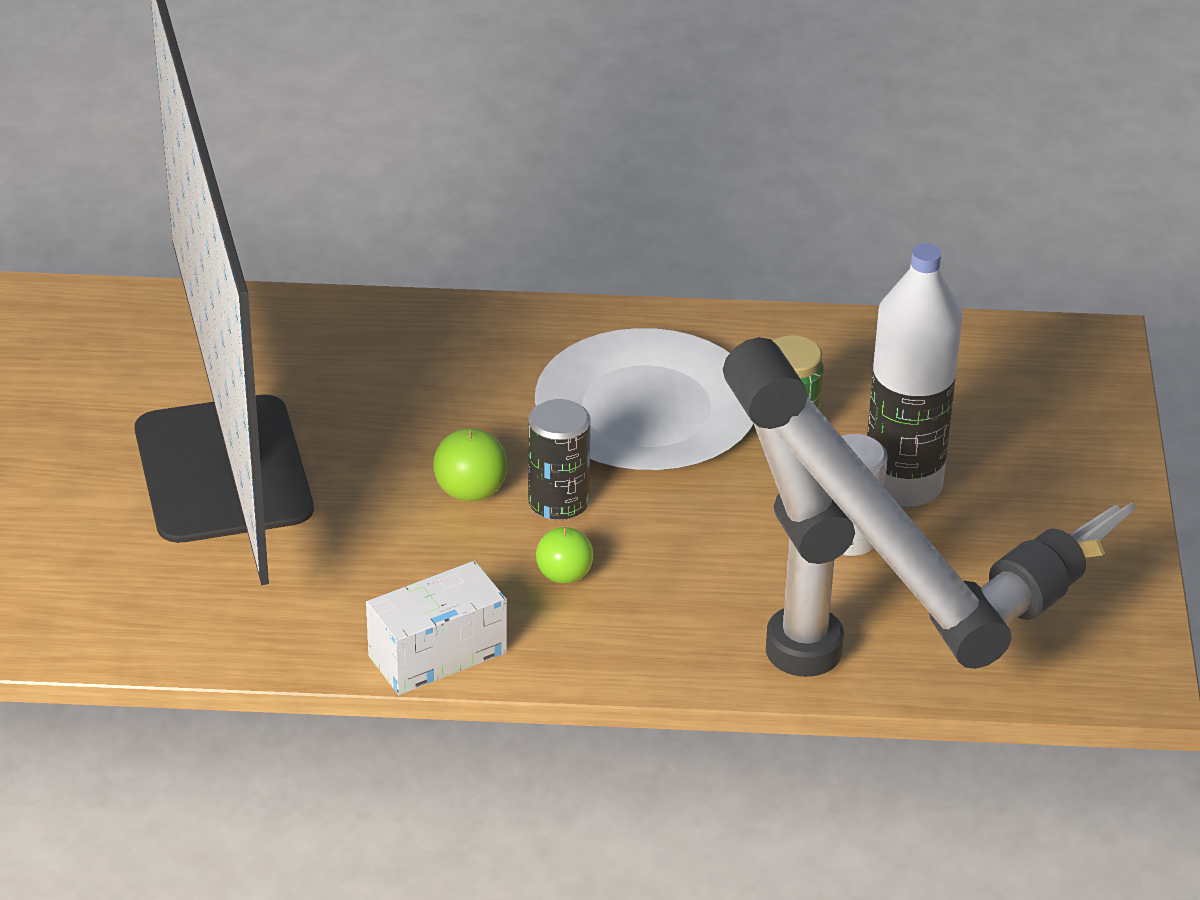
The distance separating the box located at column 436, row 627 and pixel column 416, row 553 is roughly 0.2 m.
The monitor located at column 220, row 313 sits 3.1 m from the camera.
The distance separating the can located at column 558, row 459 and the monitor located at column 220, row 313 is roughly 0.4 m.
Looking at the box located at column 436, row 627 and pixel column 285, row 182, the one further back is pixel column 285, row 182.
The distance from the camera to the bottle located at column 915, row 378 is 3.3 m.
